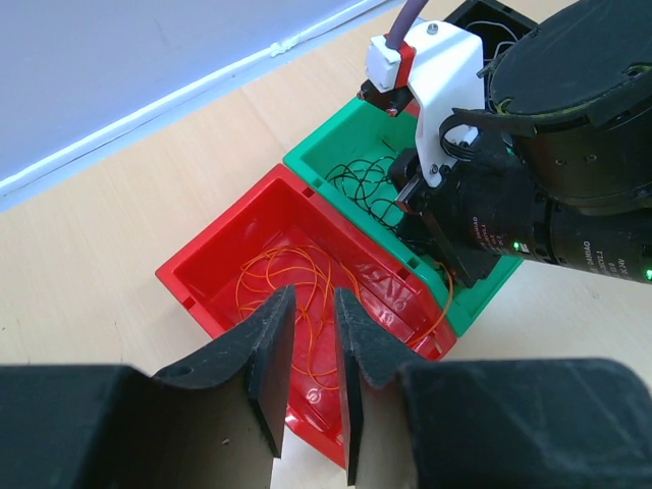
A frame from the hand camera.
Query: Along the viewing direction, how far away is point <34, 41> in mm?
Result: 324mm.
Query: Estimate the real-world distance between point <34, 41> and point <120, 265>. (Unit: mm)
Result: It's about 196mm.
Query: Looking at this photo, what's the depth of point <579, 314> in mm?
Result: Somewhere near 317mm.
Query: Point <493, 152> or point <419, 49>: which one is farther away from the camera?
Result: It's point <493, 152>.
